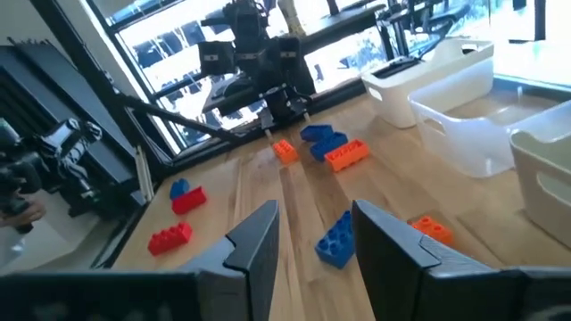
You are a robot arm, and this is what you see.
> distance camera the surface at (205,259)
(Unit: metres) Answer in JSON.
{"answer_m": 0.062}
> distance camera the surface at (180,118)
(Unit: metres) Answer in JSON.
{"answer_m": 0.719}
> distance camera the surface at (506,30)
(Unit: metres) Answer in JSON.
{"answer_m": 3.083}
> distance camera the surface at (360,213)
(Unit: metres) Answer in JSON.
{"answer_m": 0.093}
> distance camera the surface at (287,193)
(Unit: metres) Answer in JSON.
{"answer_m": 0.468}
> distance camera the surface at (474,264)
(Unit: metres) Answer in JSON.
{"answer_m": 0.061}
